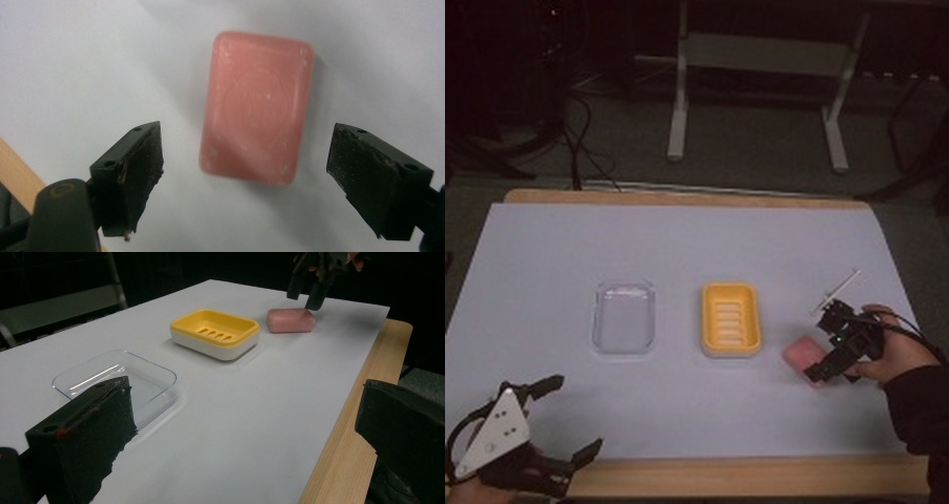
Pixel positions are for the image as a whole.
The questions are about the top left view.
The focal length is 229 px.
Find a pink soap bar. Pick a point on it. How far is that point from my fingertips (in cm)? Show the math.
Where the fingertips would meet: at (240, 139), depth ≈ 11.2 cm
Pink soap bar: at (256, 107), depth ≈ 11.7 cm
Ahead = object depth − fingertip depth = 11.7 − 11.2 = 0.5 cm
Right of the fingertips ≈ 0.9 cm
Down from the fingertips ≈ -1.6 cm
Total distance = √(ahead² + right² + down²) = √(0.5² + 0.9² + (-1.6)²) = 1.9 cm
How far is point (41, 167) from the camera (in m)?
0.16
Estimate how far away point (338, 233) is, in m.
0.15
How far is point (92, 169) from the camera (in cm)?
6.3
